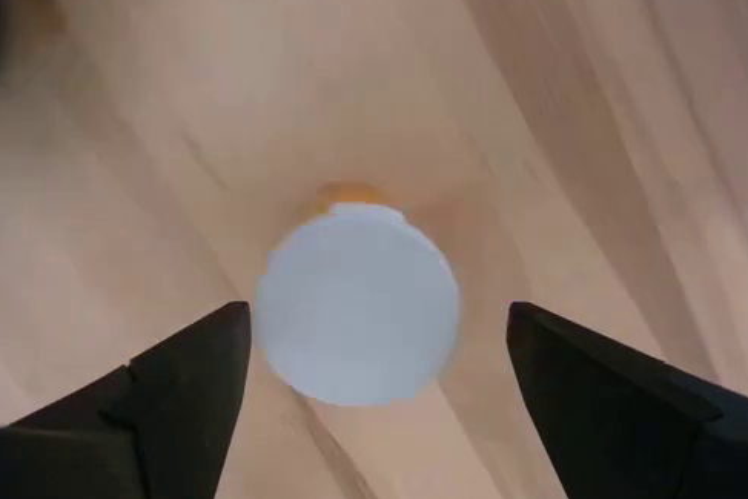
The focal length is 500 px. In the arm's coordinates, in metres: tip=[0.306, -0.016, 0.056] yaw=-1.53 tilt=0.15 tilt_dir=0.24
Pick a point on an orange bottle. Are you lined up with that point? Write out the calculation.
Orange bottle: at (357, 307)
Where the gripper would land: (387, 320)
Offset right in the picture ≈ -0.007 m
Offset up in the picture ≈ 0.003 m
Picture right, in the arm's axes = (cos(yaw), sin(yaw)) = (cos(-1.53), sin(-1.53)) = (0.041, -0.999)
Picture up, in the arm's axes = (-sin(yaw), cos(yaw)) = (0.999, 0.041)
Move = offset right × picture right + offset up × picture up = -0.007 × (0.041, -0.999) + 0.003 × (0.999, 0.041) = (0.003, 0.007) m
Goal = tip + move = (0.306, -0.016) + (0.003, 0.007) = (0.309, -0.009) m
Distance to move = √(0.003² + 0.007²) = 0.008 m
Lined up (within 0.02 m)? 0.008 < 0.02, so yes
